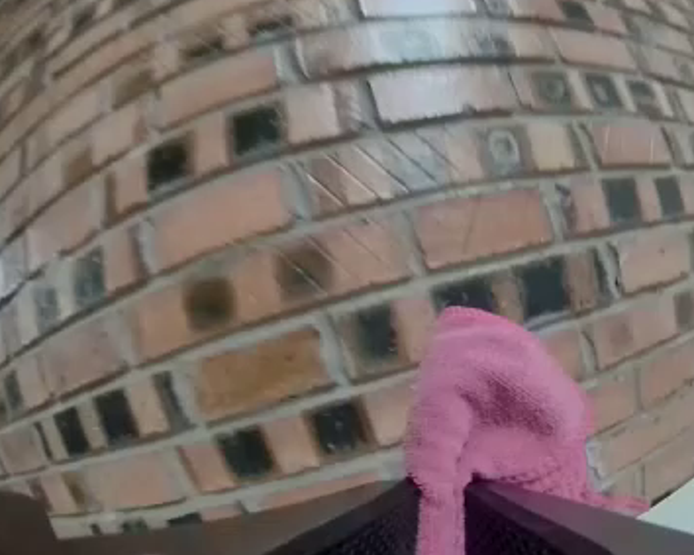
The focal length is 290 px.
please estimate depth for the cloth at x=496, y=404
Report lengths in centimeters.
Looks like 8.5 cm.

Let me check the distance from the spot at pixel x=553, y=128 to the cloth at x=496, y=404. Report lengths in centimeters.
I'd say 24.5 cm.

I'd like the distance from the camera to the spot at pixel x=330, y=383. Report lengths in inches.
That's 8.0 in.

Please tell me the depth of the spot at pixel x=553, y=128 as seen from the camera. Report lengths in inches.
I'd estimate 8.1 in.

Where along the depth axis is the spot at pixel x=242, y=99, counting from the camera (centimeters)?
Looks like 23.5 cm.

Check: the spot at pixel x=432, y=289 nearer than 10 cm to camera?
Nope

